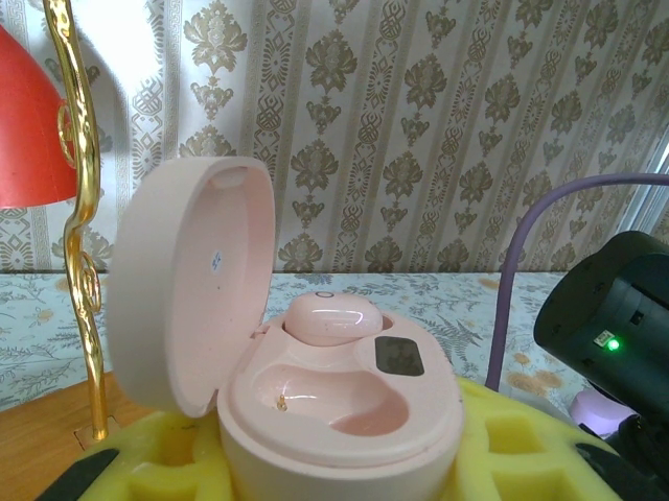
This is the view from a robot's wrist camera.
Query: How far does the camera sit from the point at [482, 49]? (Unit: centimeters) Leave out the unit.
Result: 57.7
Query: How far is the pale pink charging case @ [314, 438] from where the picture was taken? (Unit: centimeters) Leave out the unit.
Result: 5.2
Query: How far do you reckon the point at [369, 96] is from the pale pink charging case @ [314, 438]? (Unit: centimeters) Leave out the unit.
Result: 55.1
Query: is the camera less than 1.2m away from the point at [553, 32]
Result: yes
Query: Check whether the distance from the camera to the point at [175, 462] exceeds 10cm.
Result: no
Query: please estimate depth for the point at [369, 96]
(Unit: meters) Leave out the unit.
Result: 0.549
